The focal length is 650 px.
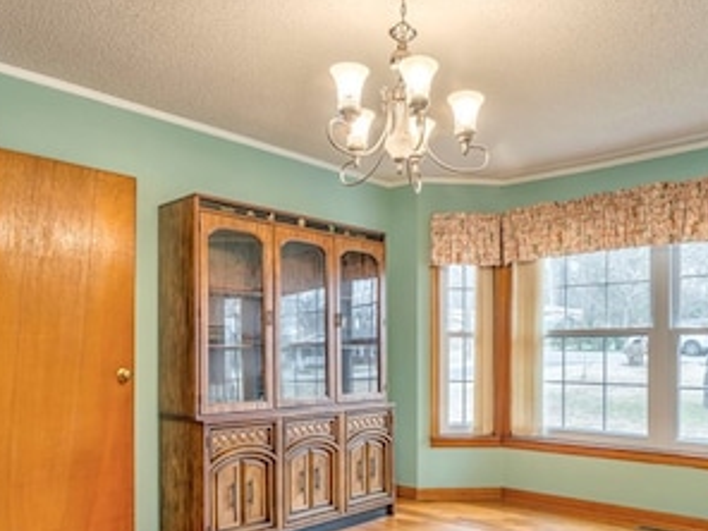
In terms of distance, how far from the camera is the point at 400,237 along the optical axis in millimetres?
5238

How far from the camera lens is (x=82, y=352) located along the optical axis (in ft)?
11.7

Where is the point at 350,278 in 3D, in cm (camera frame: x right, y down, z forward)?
(-1, 11, 453)

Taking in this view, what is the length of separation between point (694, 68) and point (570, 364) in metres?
2.31

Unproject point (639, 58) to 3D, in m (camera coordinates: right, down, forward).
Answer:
(1.36, -0.96, 3.11)

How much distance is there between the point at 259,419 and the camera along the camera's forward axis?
149 inches

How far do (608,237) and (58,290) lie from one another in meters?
3.49

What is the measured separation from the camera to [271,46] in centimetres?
313

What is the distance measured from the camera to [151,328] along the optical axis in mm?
3901

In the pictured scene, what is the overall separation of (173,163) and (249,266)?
78cm

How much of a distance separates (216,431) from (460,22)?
2393 mm

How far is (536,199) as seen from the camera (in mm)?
5002

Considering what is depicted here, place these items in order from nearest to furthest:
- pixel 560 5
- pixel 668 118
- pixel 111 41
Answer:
pixel 560 5 → pixel 111 41 → pixel 668 118

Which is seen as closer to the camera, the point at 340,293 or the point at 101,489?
the point at 101,489

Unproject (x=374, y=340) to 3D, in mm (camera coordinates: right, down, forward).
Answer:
(160, 561, 4633)

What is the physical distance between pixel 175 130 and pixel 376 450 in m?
2.45

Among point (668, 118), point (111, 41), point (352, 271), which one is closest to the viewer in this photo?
point (111, 41)

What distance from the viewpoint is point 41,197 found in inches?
139

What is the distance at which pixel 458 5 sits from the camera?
2.69 m

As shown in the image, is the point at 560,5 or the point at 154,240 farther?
the point at 154,240

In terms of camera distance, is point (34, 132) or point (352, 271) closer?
point (34, 132)

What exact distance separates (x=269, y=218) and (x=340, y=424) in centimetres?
140

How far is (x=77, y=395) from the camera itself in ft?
11.6
